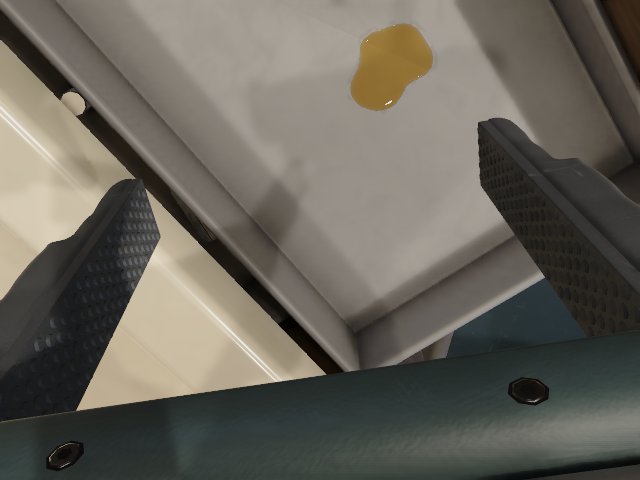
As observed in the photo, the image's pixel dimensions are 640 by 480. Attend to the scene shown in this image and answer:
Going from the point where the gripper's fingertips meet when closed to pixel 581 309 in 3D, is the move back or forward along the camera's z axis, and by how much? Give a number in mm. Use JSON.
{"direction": "back", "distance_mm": 78}

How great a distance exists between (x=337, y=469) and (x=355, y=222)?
1.513ft

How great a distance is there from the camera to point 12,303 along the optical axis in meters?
0.136

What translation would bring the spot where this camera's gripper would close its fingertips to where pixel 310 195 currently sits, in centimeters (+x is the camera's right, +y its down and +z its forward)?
(-0.6, -1.8, 30.3)

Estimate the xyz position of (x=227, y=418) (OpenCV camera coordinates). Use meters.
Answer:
(-0.012, 0.023, 0.076)

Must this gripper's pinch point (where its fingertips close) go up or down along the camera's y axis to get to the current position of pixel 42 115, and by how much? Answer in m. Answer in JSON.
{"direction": "up", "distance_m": 0.031}

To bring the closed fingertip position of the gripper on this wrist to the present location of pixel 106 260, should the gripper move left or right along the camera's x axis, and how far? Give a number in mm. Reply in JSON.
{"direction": "left", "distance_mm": 57}

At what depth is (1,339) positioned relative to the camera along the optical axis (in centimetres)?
12.2

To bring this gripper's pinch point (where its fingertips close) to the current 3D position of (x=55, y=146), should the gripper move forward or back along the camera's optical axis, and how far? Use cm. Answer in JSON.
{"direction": "forward", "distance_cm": 3.3}

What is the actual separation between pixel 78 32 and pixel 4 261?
0.178 meters

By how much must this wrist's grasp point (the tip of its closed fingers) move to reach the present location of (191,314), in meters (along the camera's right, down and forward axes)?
(-0.058, 0.056, 0.068)

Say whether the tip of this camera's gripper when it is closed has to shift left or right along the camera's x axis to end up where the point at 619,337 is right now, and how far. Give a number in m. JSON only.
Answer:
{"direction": "right", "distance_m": 0.042}

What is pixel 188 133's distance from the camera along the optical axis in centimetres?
48.2

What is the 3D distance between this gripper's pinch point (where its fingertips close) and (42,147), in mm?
115

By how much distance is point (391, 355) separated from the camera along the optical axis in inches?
20.38

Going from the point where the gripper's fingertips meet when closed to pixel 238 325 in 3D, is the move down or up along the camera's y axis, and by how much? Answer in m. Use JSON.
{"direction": "down", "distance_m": 0.062}

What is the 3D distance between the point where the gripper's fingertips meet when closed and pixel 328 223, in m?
0.317

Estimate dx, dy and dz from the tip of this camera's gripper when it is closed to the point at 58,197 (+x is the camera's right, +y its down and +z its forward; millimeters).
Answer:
(-108, 3, 39)

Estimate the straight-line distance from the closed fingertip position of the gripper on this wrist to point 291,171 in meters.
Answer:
0.296

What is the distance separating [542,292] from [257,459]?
104.6 cm
